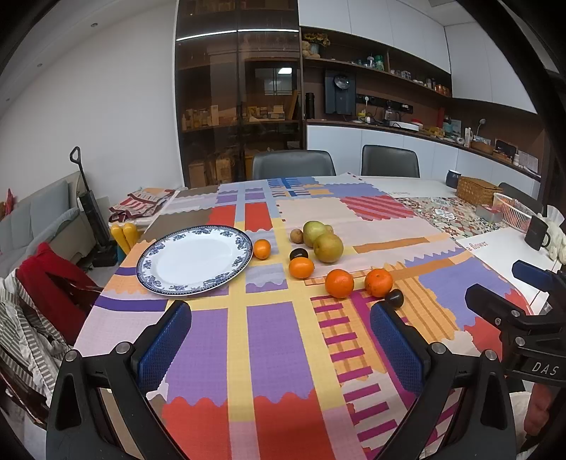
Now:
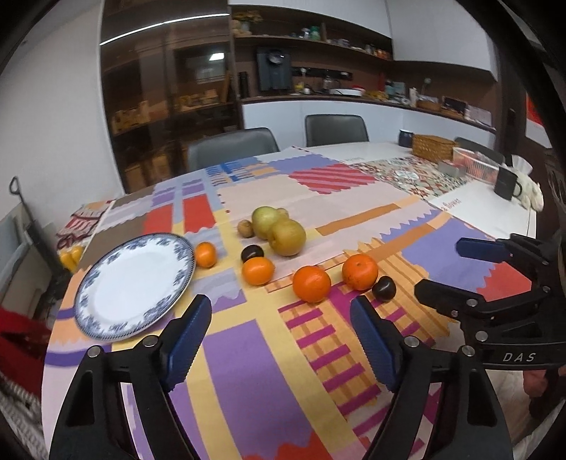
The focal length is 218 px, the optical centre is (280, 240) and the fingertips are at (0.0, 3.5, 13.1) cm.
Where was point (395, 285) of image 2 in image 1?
[404, 298]
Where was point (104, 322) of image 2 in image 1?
[164, 282]
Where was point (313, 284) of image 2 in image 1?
[340, 283]
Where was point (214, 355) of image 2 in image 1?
[254, 320]
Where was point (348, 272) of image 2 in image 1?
[368, 281]
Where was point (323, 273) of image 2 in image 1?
[349, 276]
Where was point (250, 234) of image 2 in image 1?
[300, 241]
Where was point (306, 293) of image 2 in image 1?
[334, 289]
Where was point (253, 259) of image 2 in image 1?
[299, 258]
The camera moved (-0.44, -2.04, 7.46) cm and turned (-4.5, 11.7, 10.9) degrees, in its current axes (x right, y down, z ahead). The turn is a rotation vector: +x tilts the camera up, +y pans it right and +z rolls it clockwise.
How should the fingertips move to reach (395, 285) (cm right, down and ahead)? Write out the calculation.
Match in image 1: (404, 298)
Lens distortion: too large to triangulate
Estimated depth ≈ 20.8 cm
Right of the camera ≈ 12.4 cm
Down from the camera ≈ 4.8 cm
Offset = (right, down, depth) - fingertips = (12.4, 4.8, 20.8) - (0.0, 3.5, 13.1) = (12.4, 1.3, 7.7) cm
Would closing now pinch that exact spot? no
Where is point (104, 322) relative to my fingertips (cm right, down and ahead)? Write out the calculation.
Match in image 1: (164, 282)
Lens distortion: too large to triangulate
Estimated depth ≈ 19.1 cm
Right of the camera ≈ -22.0 cm
Down from the camera ≈ 10.2 cm
Offset = (right, down, depth) - fingertips = (-22.0, 10.2, 19.1) - (0.0, 3.5, 13.1) = (-22.0, 6.7, 6.0) cm
Would closing now pinch that exact spot? no
